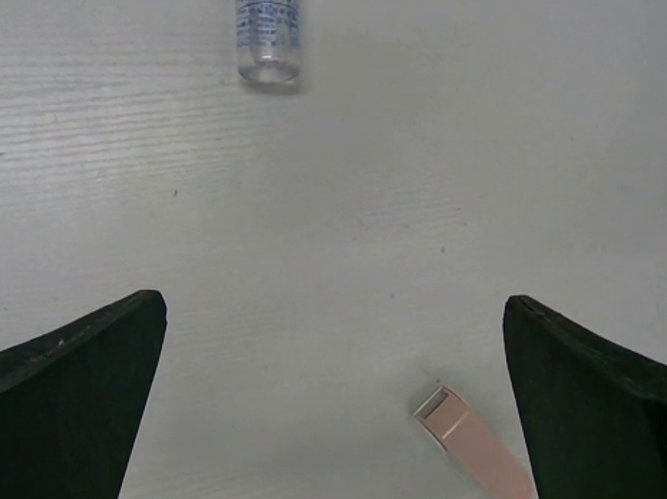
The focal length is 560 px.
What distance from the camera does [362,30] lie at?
31.3cm

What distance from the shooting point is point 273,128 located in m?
0.300

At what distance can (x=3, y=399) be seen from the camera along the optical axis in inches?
3.32

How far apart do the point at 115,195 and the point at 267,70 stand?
0.323 feet

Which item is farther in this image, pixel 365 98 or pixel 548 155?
pixel 548 155

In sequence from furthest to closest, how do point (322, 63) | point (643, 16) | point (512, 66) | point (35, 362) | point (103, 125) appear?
point (643, 16) > point (512, 66) > point (322, 63) > point (103, 125) > point (35, 362)

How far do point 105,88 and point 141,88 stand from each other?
0.017 metres

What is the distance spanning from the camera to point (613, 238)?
34.0cm

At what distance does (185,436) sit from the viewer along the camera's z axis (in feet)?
0.926

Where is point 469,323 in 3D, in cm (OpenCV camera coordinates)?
(7.7, 4.2, 31.7)

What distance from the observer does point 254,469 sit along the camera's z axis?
288mm

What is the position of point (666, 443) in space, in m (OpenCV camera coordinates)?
(0.043, 0.025, 0.071)

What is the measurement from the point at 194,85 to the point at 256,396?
16.4 cm

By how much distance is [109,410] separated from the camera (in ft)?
0.393

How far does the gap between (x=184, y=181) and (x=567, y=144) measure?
0.743 ft

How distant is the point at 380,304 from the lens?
1.007ft

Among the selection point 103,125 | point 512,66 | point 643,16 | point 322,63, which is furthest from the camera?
point 643,16

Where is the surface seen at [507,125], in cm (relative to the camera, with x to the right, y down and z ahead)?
(10.3, -7.4, 32.9)

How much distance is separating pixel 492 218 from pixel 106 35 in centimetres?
23.0

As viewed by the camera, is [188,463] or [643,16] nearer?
[188,463]

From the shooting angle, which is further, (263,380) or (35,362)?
(263,380)

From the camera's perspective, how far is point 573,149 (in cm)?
33.7

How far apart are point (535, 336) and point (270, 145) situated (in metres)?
0.206
